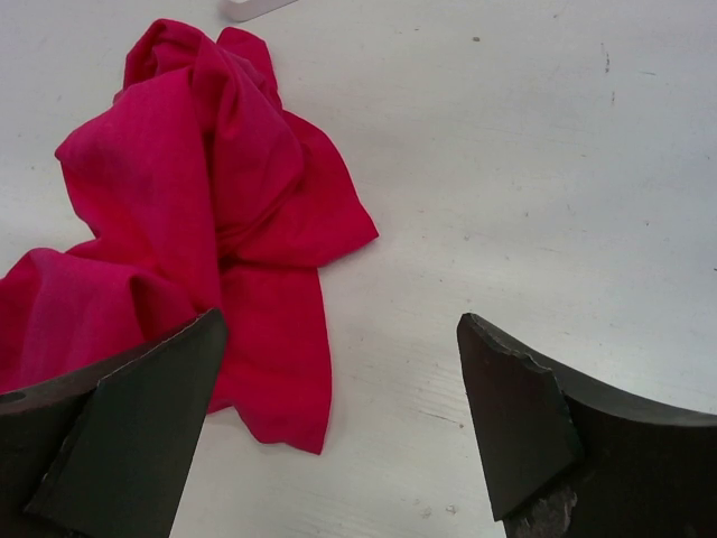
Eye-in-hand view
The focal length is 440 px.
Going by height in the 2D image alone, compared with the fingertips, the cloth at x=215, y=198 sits higher.
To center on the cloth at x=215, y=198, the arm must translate left.
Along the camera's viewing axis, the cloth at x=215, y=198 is 0.279 m out.
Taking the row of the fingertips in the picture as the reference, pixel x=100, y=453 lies below it.
